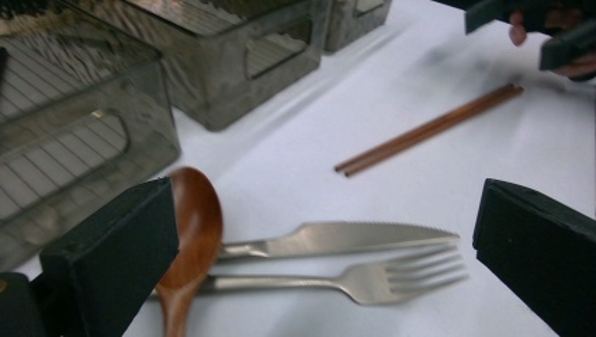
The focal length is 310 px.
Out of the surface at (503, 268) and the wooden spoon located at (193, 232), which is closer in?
the surface at (503, 268)

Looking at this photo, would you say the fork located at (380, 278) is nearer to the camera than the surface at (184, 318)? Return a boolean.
false

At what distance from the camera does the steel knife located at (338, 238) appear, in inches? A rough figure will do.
7 inches

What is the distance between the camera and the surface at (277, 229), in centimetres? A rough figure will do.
19 centimetres

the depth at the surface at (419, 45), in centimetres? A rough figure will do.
38 centimetres

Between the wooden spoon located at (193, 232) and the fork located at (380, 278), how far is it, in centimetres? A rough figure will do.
11 centimetres

